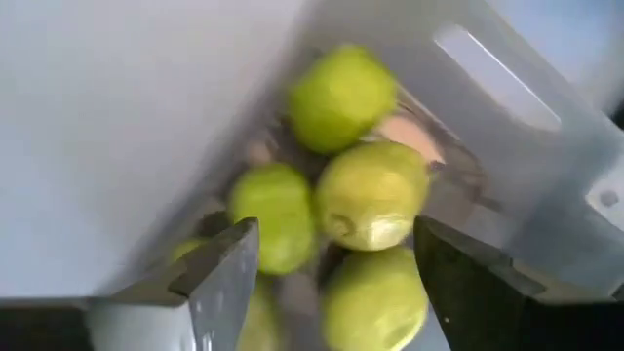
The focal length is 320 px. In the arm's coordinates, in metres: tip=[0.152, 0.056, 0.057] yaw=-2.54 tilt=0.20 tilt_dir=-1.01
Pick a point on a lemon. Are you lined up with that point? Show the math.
Lemon: pixel (343, 96)
Spot straight below the gripper: (335, 203)
Error right in the image: about 0.003 m
Error up in the image: about 0.047 m
Image right, in the arm's axes = (cos(yaw), sin(yaw)) = (cos(-2.54), sin(-2.54)) = (-0.824, -0.566)
Image up, in the arm's axes = (-sin(yaw), cos(yaw)) = (0.566, -0.824)
Move = error right * image right + error up * image up = 0.003 * (-0.824, -0.566) + 0.047 * (0.566, -0.824) = (0.024, -0.040) m
Target = tip + move = (0.152, 0.056) + (0.024, -0.040) = (0.176, 0.016) m
Length of the move = sqrt(0.024^2 + (-0.040)^2) = 0.047 m
Lined up (within 0.02 m)? 0.047 >= 0.02, so no
